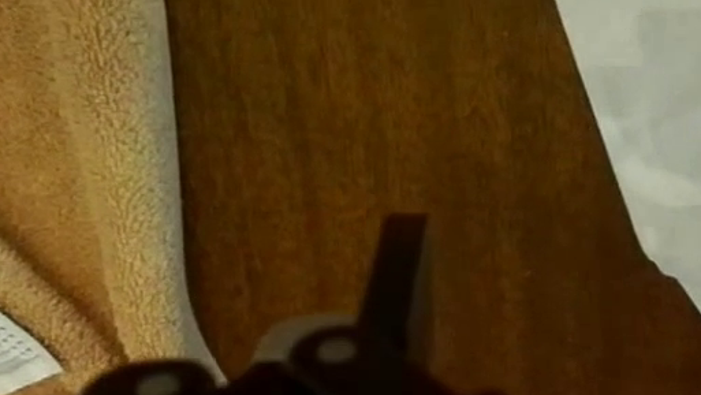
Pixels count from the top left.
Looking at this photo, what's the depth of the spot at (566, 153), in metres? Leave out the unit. 0.338
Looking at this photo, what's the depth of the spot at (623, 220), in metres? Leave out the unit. 0.347
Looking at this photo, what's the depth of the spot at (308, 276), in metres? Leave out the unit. 0.376
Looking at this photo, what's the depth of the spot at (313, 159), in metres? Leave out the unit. 0.353
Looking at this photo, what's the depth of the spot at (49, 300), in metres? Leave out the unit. 0.370
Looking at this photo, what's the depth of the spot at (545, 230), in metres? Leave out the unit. 0.354
